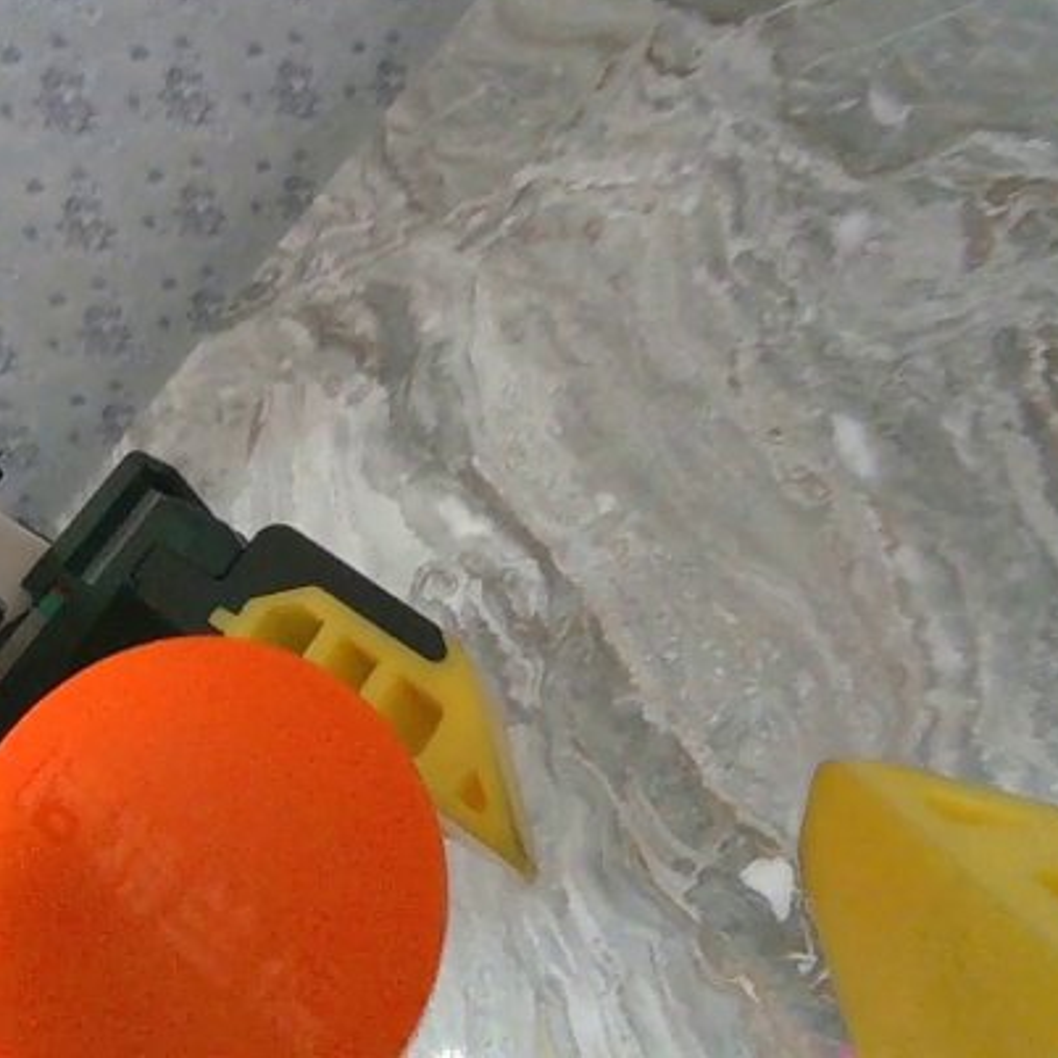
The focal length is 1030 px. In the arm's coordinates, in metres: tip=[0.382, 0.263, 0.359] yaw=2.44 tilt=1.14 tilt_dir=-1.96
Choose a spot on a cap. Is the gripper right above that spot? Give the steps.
Cap: pixel (206, 846)
Spot straight below the gripper: (429, 830)
Offset right in the picture ≈ -0.018 m
Offset up in the picture ≈ -0.001 m
Picture right, in the arm's axes = (cos(yaw), sin(yaw)) = (cos(2.44), sin(2.44)) = (-0.764, 0.645)
Picture up, in the arm's axes = (-sin(yaw), cos(yaw)) = (-0.645, -0.764)
Move = offset right × picture right + offset up × picture up = -0.018 × (-0.764, 0.645) + (-0.001) × (-0.645, -0.764) = (0.014, -0.011) m
Target = tip + move = (0.382, 0.263) + (0.014, -0.011) = (0.396, 0.252) m
Length of the move = √(0.014² + (-0.011)²) = 0.018 m
Lined up (within 0.02 m)? 0.018 < 0.02, so yes
